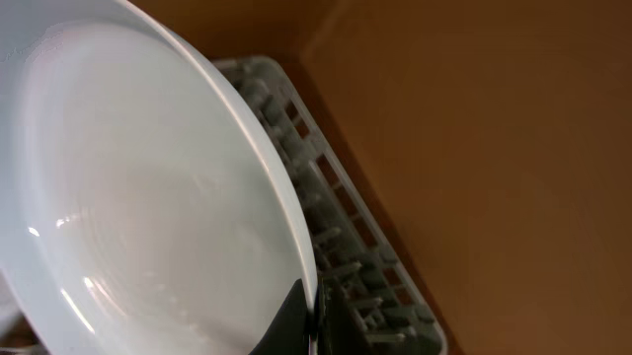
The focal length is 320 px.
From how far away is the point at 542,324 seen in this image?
0.428 m

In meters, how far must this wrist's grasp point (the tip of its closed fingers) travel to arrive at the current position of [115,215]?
0.122

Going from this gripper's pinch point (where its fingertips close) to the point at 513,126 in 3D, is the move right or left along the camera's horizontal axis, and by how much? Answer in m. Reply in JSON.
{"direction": "right", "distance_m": 0.253}

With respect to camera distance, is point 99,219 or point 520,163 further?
point 520,163

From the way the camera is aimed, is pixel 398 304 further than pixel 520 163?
Yes

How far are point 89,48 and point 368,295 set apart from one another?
450 mm

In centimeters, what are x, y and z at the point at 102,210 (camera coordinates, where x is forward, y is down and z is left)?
(16.3, 1.7, 10.8)

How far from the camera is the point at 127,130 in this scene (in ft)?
0.453

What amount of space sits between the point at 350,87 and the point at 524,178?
0.302 m

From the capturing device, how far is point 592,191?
36.3cm

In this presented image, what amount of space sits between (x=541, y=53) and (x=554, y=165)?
0.132m

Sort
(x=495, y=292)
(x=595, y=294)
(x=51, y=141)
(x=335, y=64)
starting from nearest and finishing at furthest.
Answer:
(x=51, y=141), (x=595, y=294), (x=495, y=292), (x=335, y=64)

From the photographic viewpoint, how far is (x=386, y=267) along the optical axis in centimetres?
45.8

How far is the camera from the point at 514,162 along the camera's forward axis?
16.12 inches

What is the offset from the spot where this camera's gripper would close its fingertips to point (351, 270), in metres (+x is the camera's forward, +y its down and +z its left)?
(0.382, 0.106, -0.057)

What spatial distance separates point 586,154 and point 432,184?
18.8 cm

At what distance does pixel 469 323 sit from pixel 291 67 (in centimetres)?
53.2

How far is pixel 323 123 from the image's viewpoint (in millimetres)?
581

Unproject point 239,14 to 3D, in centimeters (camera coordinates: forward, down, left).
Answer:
(47.0, -24.0, 10.9)

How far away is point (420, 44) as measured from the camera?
18.05 inches

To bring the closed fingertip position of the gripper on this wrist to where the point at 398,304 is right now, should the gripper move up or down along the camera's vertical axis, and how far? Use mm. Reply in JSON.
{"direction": "down", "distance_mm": 148}

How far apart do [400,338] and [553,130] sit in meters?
0.317

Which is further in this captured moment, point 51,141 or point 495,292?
point 495,292

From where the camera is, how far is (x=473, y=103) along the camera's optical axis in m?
0.426

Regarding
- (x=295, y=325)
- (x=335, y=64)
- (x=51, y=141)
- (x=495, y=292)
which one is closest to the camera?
(x=295, y=325)

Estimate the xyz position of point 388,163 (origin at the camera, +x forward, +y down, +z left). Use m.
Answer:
(0.538, -0.022, -0.127)

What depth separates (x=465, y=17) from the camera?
409 mm
